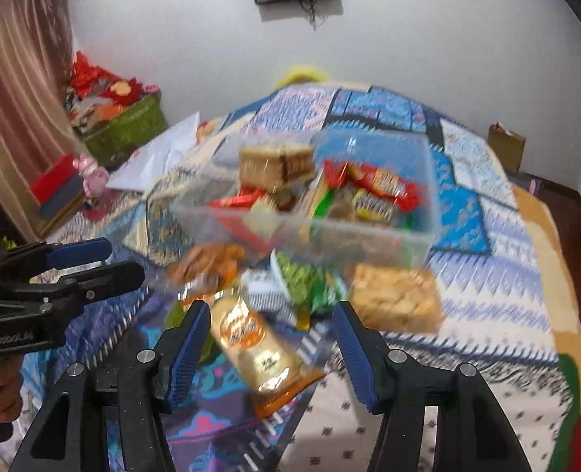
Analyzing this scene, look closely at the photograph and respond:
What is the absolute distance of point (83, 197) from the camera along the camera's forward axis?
0.841 m

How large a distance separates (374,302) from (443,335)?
7.0cm

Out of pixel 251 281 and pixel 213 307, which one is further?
pixel 251 281

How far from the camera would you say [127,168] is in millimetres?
872

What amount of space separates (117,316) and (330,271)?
0.802ft

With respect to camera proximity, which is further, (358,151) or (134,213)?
(134,213)

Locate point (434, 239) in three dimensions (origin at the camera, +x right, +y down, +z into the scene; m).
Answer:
(0.104, 0.001, 0.163)

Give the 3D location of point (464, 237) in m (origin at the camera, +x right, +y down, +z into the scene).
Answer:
(0.191, 0.000, 0.232)

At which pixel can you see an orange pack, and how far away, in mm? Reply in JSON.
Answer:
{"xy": [207, 262], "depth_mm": 210}

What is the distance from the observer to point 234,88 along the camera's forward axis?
1298 millimetres

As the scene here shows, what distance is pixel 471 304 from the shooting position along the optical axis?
18.2 cm

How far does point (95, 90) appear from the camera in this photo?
1234 millimetres

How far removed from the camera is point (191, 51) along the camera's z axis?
44.66 inches

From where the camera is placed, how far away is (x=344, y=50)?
101.2cm

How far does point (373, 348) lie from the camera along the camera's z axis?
3.17 inches

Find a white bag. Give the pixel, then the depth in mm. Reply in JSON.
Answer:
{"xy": [154, 161], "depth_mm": 816}

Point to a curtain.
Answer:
[1,108]

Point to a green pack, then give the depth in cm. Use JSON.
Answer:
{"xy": [302, 281], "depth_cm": 18.2}

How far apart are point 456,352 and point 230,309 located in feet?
0.580

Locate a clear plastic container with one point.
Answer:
(430, 235)

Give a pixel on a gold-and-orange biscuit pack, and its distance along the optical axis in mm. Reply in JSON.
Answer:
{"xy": [261, 351], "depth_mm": 154}

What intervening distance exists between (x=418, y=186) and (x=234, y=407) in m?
0.305
